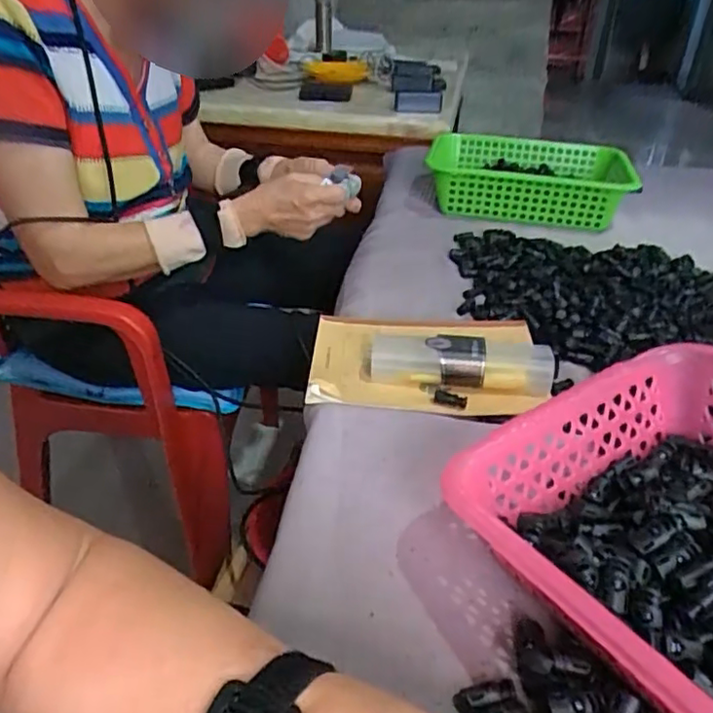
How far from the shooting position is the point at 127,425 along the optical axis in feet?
2.748

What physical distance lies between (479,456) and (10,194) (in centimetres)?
62.9

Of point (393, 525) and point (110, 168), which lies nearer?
point (393, 525)

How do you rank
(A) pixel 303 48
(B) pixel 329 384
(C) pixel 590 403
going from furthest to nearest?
(A) pixel 303 48
(B) pixel 329 384
(C) pixel 590 403

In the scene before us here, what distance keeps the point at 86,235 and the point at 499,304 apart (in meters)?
0.463

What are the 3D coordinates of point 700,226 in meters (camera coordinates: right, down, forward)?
(0.473, -0.178, 0.848)

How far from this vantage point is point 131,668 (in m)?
0.260

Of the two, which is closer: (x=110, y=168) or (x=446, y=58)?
(x=110, y=168)

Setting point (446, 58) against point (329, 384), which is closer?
point (329, 384)

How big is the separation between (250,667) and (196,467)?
0.623 meters

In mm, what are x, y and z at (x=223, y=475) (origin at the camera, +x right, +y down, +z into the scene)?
(-186, 167, 864)

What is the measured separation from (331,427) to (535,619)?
200 millimetres

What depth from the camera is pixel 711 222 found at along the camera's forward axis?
2.821 ft

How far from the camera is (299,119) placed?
67.13 inches

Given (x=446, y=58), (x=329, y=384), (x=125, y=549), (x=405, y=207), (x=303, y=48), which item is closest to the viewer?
(x=125, y=549)

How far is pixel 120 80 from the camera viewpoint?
2.660 feet

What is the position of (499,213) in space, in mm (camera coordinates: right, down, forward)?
(207, -207, 898)

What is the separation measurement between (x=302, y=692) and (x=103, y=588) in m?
0.114

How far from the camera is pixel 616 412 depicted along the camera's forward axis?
0.401m

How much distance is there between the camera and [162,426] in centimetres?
83.1

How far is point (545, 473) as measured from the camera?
1.254 feet

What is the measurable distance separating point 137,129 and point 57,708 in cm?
71.0

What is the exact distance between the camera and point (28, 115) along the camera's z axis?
66.8 centimetres
